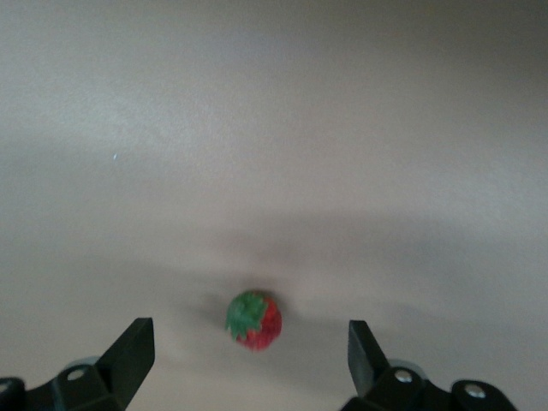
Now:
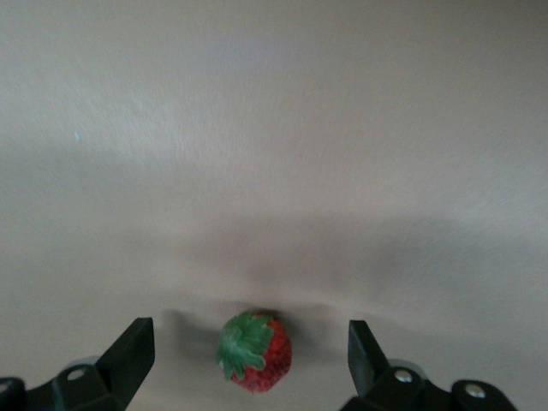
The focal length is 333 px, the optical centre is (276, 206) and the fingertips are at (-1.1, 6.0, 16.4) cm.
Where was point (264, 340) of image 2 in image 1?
[261, 311]
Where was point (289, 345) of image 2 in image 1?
[280, 316]
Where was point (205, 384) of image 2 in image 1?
[214, 344]
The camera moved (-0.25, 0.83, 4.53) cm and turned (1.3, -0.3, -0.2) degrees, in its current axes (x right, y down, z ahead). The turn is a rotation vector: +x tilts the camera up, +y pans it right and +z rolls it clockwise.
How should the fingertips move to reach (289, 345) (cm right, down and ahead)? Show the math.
Match in image 1: (280, 316)
Lens distortion: small, but the point shifts too little to triangulate reliably
Estimated depth: about 14.9 cm
Right of the camera = (x - centre x) * depth / focal length = (289 - 276) * 14.9 / 333 = 0.6 cm
Down from the camera = (y - centre y) * depth / focal length = (345 - 206) * 14.9 / 333 = 6.2 cm
Offset = (right, down, depth) - fingertips = (0.6, 6.2, 14.9) - (-1.1, 6.0, 16.4) = (1.7, 0.2, -1.5) cm
Would closing now pinch that exact spot? yes
